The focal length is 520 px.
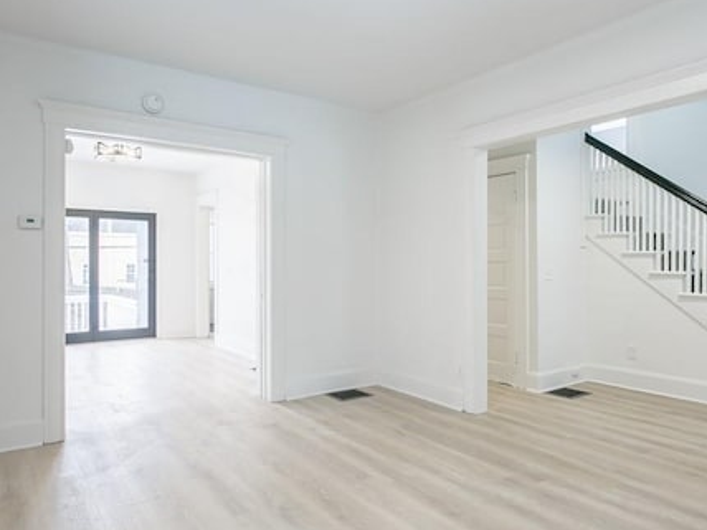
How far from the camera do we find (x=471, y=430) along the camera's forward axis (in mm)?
3817

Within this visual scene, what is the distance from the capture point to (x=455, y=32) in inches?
132

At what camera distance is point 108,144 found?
21.4 ft

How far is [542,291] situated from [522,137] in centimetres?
179

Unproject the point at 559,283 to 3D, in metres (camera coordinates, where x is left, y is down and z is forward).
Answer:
(-2.09, 0.18, 5.20)

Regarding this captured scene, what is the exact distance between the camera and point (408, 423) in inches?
157

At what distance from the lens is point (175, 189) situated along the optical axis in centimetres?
878

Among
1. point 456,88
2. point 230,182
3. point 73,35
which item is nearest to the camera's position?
point 73,35

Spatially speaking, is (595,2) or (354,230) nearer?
(595,2)

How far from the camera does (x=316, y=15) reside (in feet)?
10.4

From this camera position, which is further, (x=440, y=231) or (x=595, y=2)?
(x=440, y=231)

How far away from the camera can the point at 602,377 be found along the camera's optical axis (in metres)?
5.28

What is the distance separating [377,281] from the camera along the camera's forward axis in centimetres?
528

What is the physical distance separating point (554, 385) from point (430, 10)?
3701mm

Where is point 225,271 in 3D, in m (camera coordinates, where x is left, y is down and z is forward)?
(1.87, 0.10, 7.68)

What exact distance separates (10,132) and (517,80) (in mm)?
3564

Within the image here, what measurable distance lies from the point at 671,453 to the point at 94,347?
23.8 feet

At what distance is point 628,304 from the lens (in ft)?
16.7

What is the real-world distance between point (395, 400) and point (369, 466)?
5.07 ft

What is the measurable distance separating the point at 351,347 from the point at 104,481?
2603 millimetres

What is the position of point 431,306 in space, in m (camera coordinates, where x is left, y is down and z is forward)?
(-0.72, 0.37, 4.68)

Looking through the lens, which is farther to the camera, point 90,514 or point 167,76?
point 167,76

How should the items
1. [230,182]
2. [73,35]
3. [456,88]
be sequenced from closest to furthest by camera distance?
[73,35], [456,88], [230,182]
